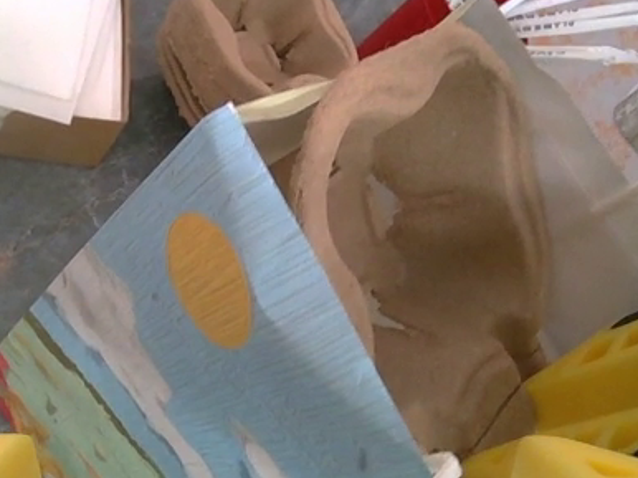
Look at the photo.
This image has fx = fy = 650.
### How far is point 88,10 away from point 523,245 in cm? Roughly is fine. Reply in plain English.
Straight line: 28 centimetres.

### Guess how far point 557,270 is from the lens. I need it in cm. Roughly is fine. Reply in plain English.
That's 21 centimetres.

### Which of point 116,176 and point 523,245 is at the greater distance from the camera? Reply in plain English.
Point 116,176 is deeper.

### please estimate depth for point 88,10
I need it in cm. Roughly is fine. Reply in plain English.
36 centimetres, roughly.

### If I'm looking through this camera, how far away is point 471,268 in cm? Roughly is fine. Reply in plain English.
Close to 21 centimetres.

